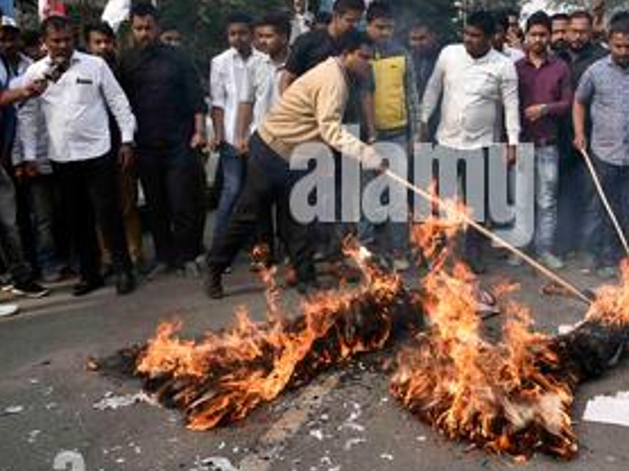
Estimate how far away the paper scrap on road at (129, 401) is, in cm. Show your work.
Endpoints: (93, 404), (157, 401)
Actual size ≈ 32.7 cm
Size in the image = sqrt((157 - 93)^2 + (404 - 401)^2) = 64 px
Focal length ≈ 800 px
Distance from the camera = focal length * actual size / size in the image = 800 * 32.7 / 64 = 408.8 cm
